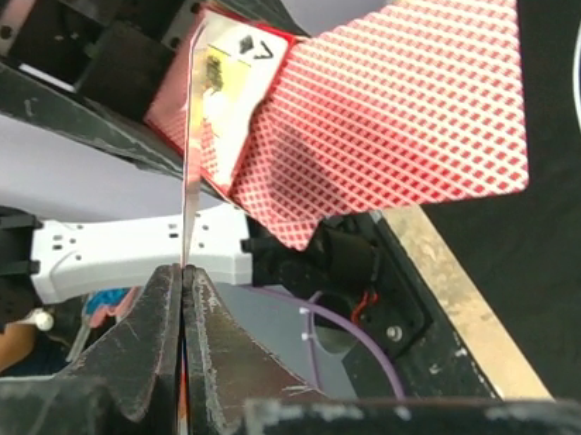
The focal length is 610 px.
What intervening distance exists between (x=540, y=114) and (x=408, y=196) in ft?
1.238

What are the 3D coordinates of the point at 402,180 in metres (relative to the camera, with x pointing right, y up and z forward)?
(0.031, 0.011, 0.181)

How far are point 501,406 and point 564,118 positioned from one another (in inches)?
19.85

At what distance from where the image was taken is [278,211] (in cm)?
21.1

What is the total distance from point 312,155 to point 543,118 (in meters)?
0.363

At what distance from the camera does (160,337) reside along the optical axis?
0.309 feet

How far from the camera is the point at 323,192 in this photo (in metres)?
0.198

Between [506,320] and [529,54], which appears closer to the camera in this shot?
[506,320]

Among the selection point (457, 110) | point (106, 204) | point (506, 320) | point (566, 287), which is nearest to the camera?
point (457, 110)

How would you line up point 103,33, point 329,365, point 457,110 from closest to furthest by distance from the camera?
point 457,110, point 103,33, point 329,365

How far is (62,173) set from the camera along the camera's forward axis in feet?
2.632

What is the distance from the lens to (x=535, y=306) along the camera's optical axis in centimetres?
48.4

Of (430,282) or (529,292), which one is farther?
(430,282)

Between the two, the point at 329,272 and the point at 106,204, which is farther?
the point at 106,204

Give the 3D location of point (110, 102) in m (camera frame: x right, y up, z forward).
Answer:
(-0.087, 0.056, 0.286)

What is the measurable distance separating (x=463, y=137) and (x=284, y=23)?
0.331ft

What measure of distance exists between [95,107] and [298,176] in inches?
4.36

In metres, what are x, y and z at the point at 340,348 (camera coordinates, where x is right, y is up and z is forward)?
(0.048, -0.134, 0.651)

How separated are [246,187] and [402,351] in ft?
1.298

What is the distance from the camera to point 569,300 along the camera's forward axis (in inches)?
18.19

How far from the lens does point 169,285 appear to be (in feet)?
0.397

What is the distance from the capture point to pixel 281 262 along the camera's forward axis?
0.547m

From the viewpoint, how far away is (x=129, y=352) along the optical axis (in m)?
0.087
